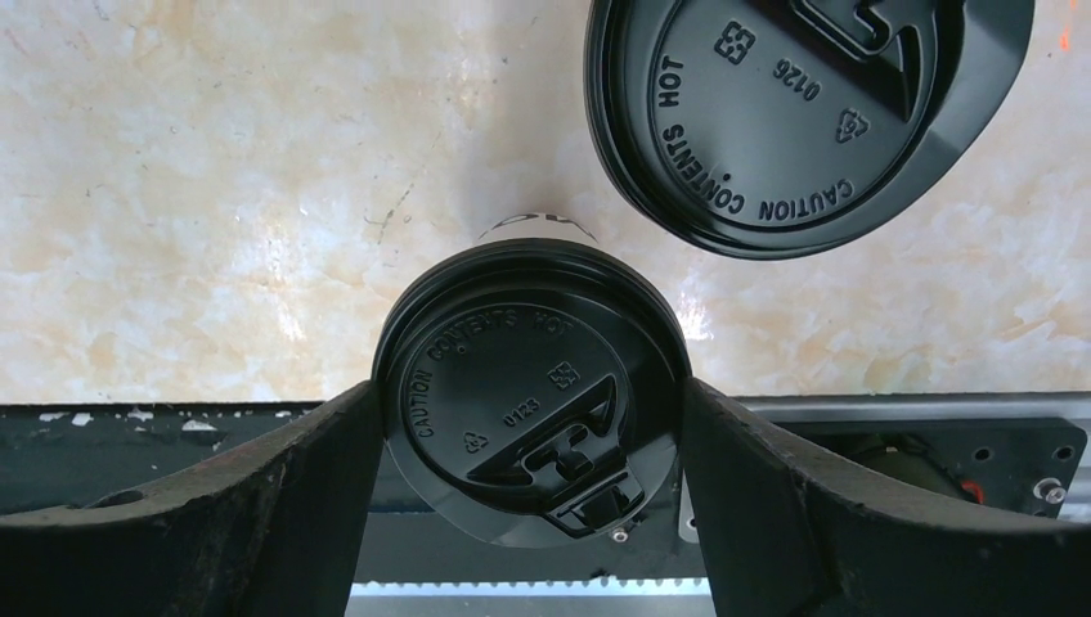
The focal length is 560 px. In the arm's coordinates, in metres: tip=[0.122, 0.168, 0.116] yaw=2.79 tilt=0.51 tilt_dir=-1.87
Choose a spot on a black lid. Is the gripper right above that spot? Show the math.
Black lid: at (526, 386)
Spot straight below the gripper: (531, 388)
Gap right in the image ≈ -0.001 m
Gap up in the image ≈ 0.007 m
Image right, in the arm's axes = (cos(yaw), sin(yaw)) = (cos(2.79), sin(2.79)) = (-0.939, 0.344)
Image up, in the arm's axes = (-sin(yaw), cos(yaw)) = (-0.344, -0.939)
Move = gap right × image right + gap up × image up = -0.001 × (-0.939, 0.344) + 0.007 × (-0.344, -0.939) = (-0.001, -0.007) m
New position = tip + move = (0.122, 0.168) + (-0.001, -0.007) = (0.121, 0.161) m
Distance to move = √((-0.001)² + (-0.007)²) = 0.007 m
Lined up (within 0.02 m)? 0.007 < 0.02, so yes
